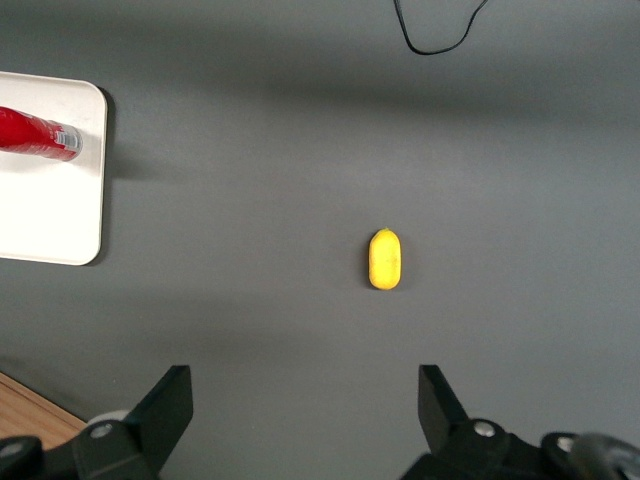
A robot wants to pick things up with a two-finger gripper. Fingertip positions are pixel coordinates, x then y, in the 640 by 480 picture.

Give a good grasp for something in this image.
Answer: [[360, 258], [403, 257]]

